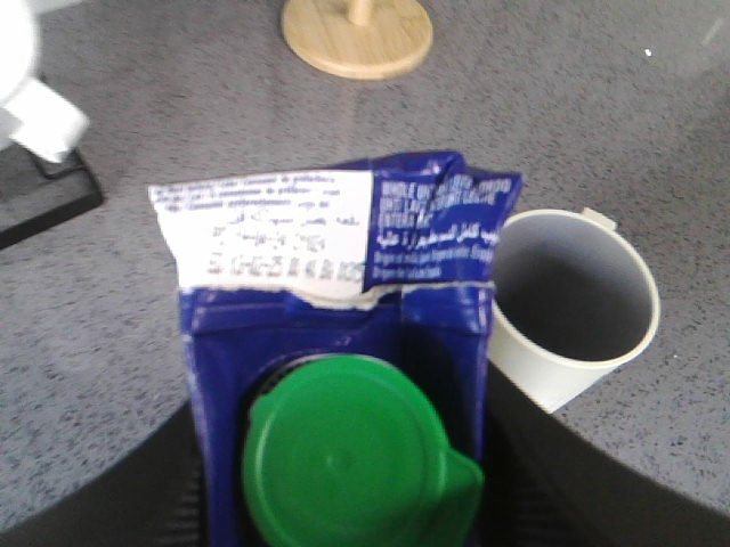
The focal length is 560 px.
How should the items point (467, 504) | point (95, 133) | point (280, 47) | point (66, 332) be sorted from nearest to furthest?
point (467, 504)
point (66, 332)
point (95, 133)
point (280, 47)

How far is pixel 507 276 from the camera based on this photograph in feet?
1.010

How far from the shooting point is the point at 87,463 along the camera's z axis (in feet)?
0.918

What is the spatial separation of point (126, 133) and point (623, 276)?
33.7 cm

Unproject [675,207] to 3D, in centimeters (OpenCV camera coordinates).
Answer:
(22.9, -3.0, 41.5)

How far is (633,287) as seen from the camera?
263mm

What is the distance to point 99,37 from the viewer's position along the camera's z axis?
45.7 cm

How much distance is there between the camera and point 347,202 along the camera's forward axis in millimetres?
87

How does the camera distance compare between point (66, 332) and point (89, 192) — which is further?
point (89, 192)

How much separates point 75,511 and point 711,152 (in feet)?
1.657

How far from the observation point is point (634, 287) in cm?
26.3

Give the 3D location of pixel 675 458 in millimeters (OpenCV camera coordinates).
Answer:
(173, 117, 314)

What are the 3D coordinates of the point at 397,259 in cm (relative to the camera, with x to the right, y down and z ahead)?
(0.5, 0.2, 9.0)

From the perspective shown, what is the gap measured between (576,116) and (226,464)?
1.468ft

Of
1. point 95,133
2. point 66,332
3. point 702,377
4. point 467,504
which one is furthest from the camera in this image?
point 95,133

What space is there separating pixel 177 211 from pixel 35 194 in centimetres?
32.7

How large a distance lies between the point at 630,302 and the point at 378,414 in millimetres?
218

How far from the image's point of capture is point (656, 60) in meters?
0.509

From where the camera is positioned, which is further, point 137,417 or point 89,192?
point 89,192

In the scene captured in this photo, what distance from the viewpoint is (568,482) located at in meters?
0.072

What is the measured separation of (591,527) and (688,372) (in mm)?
332

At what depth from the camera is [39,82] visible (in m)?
0.255

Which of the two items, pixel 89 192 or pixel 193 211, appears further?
pixel 89 192
